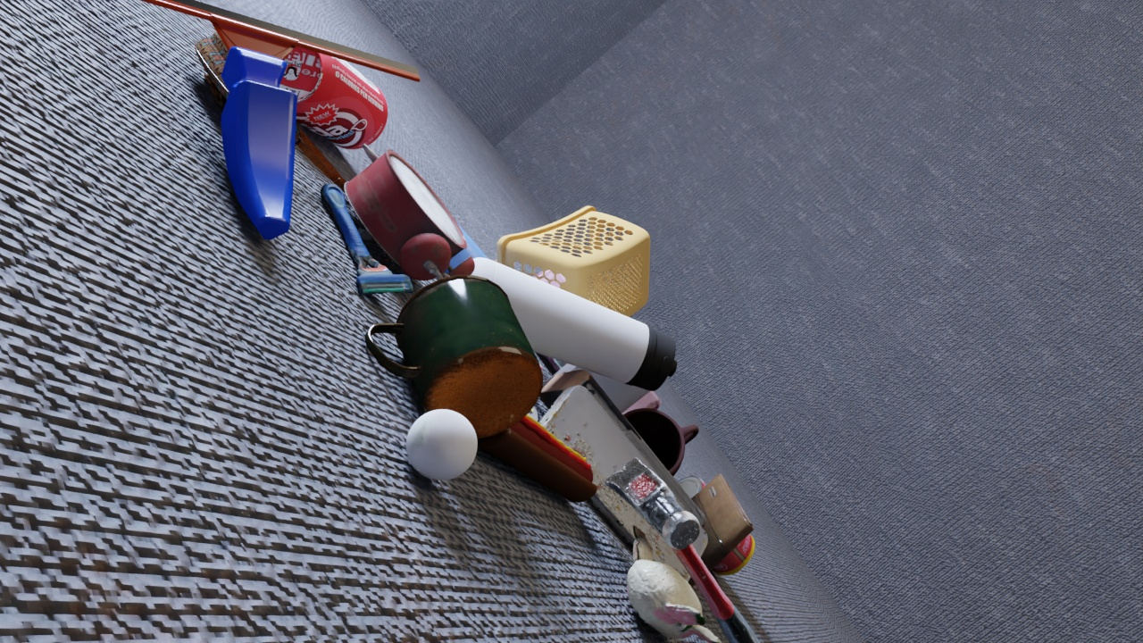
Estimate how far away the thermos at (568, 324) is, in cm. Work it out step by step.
Edges: (459, 271), (676, 363)
Physical size across the view ≈ 23.7 cm
Apparent size = sqrt((676 - 459)^2 + (363 - 271)^2) = 236 px
Focal length ≈ 820 px
Depth = focal length * physical size / apparent size = 820 * 23.7 / 236 = 82.3 cm
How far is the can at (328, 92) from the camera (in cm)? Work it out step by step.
Edges: (284, 58), (386, 124)
Physical size across the view ≈ 11.8 cm
Apparent size = sqrt((386 - 284)^2 + (124 - 58)^2) = 121 px
Depth = focal length * physical size / apparent size = 820 * 11.8 / 121 = 80.0 cm
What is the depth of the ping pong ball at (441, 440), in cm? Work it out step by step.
Edges: (404, 444), (478, 444)
Physical size across the view ≈ 4.2 cm
Apparent size = 478 - 404 = 74 px
Depth = focal length * physical size / apparent size = 820 * 4.2 / 74 = 46.5 cm
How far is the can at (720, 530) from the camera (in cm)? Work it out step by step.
Edges: (694, 476), (726, 575)
Physical size across the view ≈ 13.0 cm
Apparent size = sqrt((726 - 694)^2 + (575 - 476)^2) = 104 px
Depth = focal length * physical size / apparent size = 820 * 13.0 / 104 = 102.5 cm
